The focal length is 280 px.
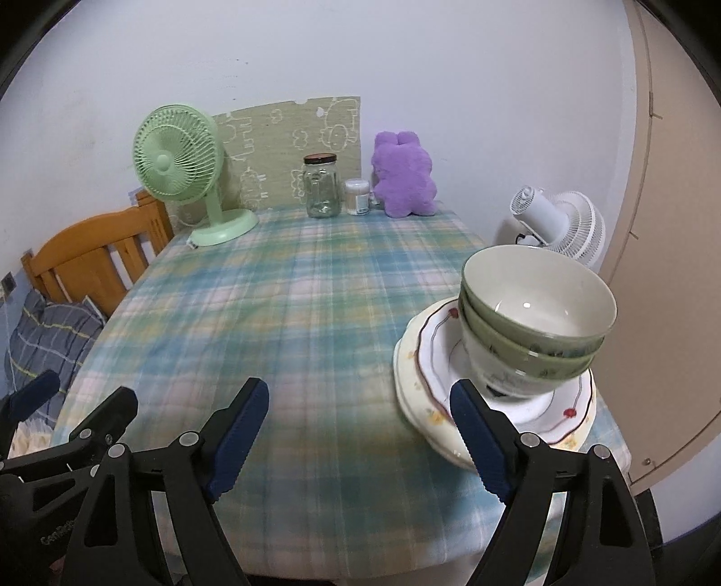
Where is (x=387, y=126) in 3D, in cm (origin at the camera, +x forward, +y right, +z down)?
(57.8, 7.1, -45.0)

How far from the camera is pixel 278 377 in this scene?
27.6cm

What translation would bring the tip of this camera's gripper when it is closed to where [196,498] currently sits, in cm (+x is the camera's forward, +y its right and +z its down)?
(-8.1, -4.1, 1.0)

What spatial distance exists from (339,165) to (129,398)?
2.210ft

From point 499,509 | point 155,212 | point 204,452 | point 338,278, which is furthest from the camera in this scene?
point 155,212

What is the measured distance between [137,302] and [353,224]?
462 mm

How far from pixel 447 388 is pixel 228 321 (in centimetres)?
28.4

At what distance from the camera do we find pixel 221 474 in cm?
6.3

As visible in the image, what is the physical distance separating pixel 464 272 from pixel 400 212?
1.435 ft

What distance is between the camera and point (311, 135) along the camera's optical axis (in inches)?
22.70

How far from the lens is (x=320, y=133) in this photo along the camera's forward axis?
1.889ft

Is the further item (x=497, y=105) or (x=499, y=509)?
(x=497, y=105)

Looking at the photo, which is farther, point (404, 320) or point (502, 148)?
point (502, 148)

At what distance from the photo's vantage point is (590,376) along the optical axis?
7.47 inches

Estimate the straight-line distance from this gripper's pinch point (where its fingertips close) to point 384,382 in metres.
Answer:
0.15

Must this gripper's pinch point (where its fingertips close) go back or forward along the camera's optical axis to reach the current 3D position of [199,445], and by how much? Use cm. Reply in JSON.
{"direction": "back", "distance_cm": 6.3}

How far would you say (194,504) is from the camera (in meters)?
0.05

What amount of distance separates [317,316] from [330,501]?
0.730 feet

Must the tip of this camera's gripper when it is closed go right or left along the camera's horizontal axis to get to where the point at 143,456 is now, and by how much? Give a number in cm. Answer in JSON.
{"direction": "left", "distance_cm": 6.7}

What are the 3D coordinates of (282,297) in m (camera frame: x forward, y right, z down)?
(0.380, -0.106, -0.015)

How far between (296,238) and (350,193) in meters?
0.17

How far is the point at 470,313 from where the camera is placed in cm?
18.2

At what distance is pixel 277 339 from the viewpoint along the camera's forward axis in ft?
1.04

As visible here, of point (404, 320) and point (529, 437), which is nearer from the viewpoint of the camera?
point (529, 437)

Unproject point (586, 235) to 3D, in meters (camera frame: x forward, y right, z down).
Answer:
(0.491, 0.558, -0.180)

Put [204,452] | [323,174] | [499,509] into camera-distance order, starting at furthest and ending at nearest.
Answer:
1. [323,174]
2. [499,509]
3. [204,452]

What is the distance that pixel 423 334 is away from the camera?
0.25m
